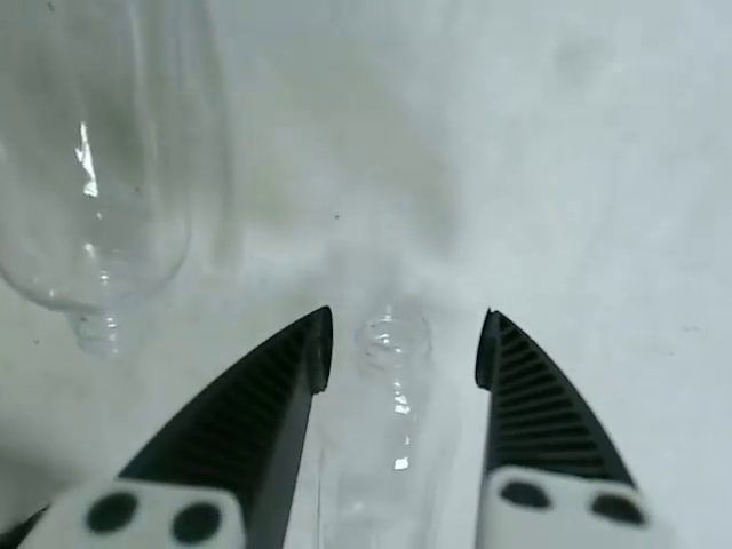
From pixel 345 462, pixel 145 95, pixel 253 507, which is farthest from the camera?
pixel 345 462

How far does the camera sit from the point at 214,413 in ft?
0.318

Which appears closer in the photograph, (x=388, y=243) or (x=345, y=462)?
(x=388, y=243)

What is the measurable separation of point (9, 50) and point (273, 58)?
0.220ft

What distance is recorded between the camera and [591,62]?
0.111 metres

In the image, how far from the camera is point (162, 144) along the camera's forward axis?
13.4 cm

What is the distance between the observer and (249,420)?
9.6 centimetres

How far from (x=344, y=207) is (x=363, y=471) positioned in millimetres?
105

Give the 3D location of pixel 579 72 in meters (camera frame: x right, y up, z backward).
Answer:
(0.044, 0.044, -0.113)

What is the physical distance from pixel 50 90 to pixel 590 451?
0.147 m

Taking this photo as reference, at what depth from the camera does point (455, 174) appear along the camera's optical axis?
5.02 inches

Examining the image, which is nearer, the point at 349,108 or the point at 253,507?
the point at 253,507

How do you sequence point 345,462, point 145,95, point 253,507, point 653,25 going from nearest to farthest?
point 253,507 → point 653,25 → point 145,95 → point 345,462

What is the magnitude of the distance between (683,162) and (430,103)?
0.197 feet

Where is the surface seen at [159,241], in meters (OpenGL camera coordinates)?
(-0.063, 0.010, -0.149)

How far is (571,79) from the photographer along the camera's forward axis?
11.3 centimetres

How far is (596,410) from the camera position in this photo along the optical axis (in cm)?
16.0

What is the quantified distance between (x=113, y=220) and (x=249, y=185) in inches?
1.71

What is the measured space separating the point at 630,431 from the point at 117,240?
167 millimetres

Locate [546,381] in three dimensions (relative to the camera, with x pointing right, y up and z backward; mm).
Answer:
(35, -22, -106)

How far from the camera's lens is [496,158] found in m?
0.124

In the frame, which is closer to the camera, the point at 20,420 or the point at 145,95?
the point at 145,95

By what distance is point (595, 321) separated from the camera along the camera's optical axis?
0.144 m
